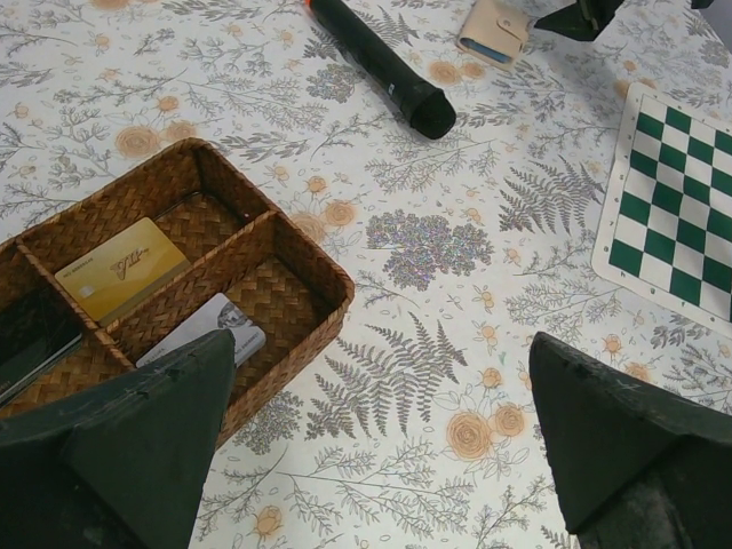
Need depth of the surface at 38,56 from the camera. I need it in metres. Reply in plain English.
The surface at 38,56 appears at a camera distance of 0.502 metres.
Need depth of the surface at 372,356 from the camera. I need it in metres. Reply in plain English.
The surface at 372,356 appears at a camera distance of 0.428 metres.
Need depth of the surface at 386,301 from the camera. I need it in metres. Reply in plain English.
The surface at 386,301 appears at a camera distance of 0.453 metres.
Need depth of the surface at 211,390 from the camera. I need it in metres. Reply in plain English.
The surface at 211,390 appears at a camera distance of 0.130 metres.
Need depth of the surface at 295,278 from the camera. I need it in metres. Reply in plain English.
The surface at 295,278 appears at a camera distance of 0.443 metres.
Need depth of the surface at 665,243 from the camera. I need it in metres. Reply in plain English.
The surface at 665,243 appears at a camera distance of 0.545 metres.
